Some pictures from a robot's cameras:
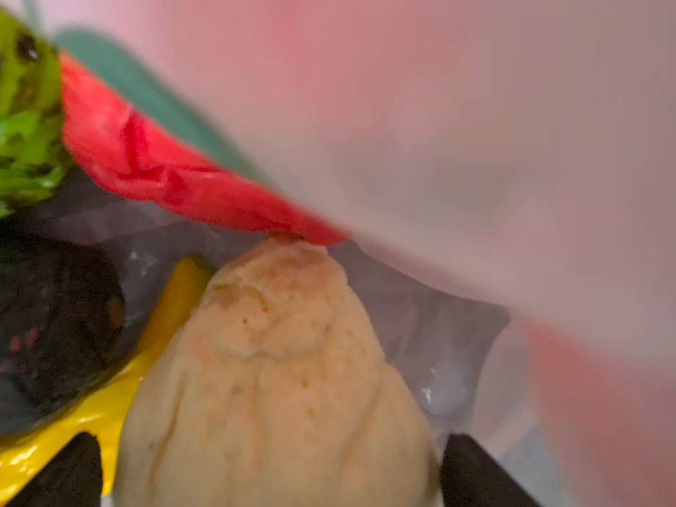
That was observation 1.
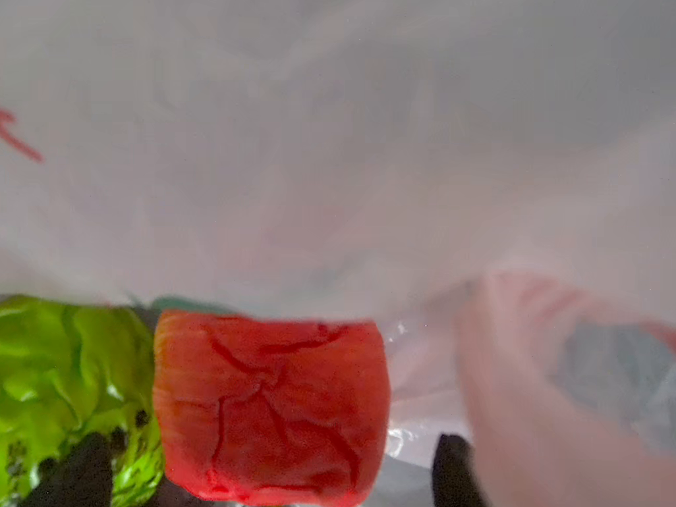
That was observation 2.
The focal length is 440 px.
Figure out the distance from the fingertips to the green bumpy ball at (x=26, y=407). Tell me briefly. Something like 6.7 cm.
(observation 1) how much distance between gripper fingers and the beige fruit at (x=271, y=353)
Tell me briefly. Looks like 2.7 cm.
